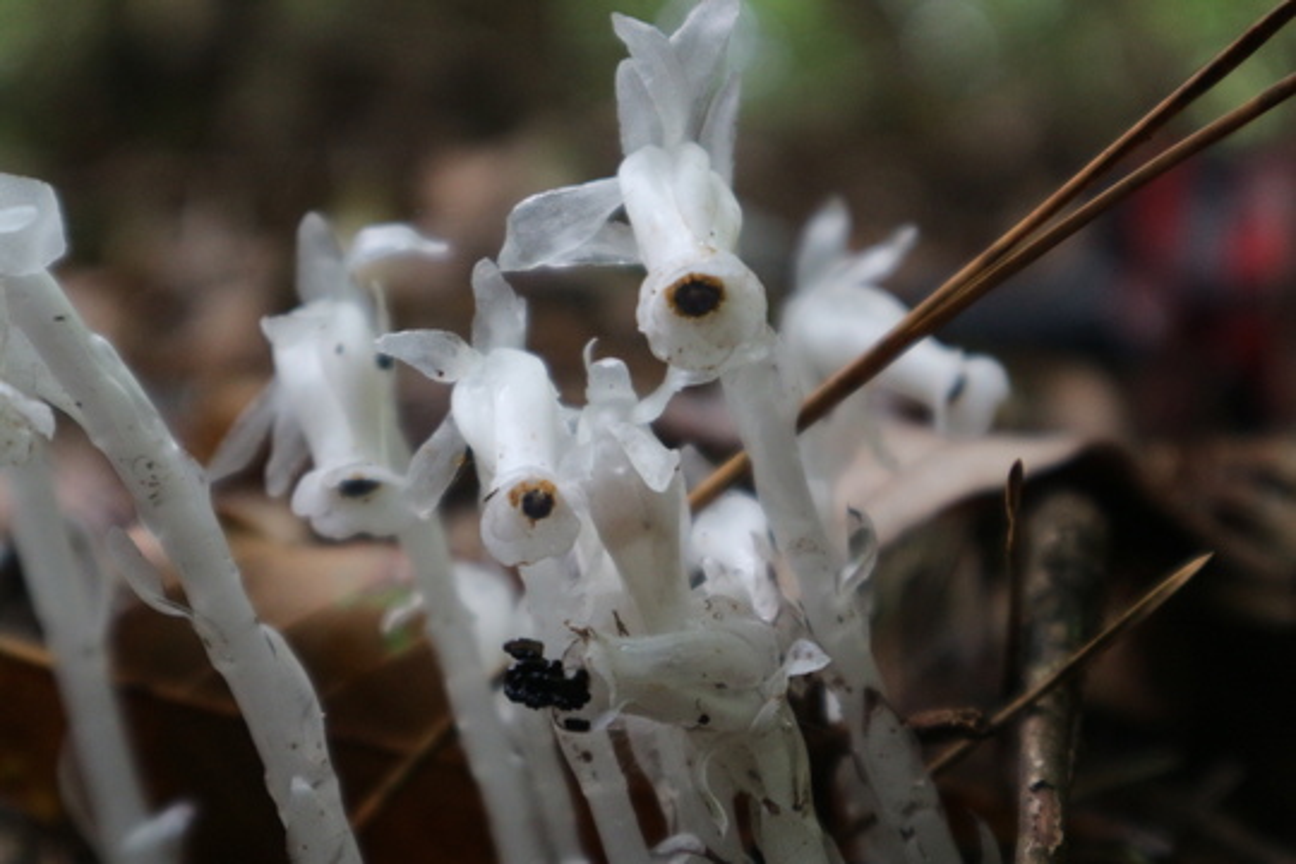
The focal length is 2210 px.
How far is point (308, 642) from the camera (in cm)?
19.3
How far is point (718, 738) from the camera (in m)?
0.146
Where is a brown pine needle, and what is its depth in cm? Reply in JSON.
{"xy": [1078, 658], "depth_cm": 16.7}
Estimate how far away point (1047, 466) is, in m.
0.207
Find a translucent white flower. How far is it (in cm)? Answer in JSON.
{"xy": [332, 390], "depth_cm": 16.3}
